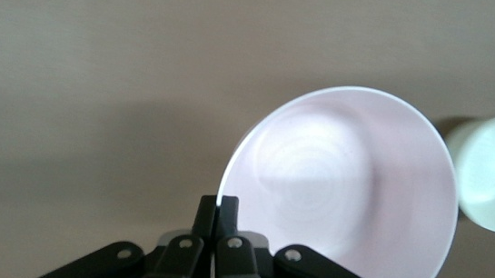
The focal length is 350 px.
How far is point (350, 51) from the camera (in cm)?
35.7
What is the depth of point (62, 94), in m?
0.329
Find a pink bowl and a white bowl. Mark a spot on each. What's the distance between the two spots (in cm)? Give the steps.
Pink bowl: at (346, 193), depth ~ 20.9 cm
White bowl: at (492, 175), depth ~ 36.1 cm
Offset in the image plane ~ 19.9 cm
Depth offset = 36.1 - 20.9 = 15.2 cm
Distance = sqrt(offset in the image plane**2 + depth offset**2) = sqrt(19.9**2 + 15.2**2) = 25.0 cm
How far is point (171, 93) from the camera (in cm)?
34.1
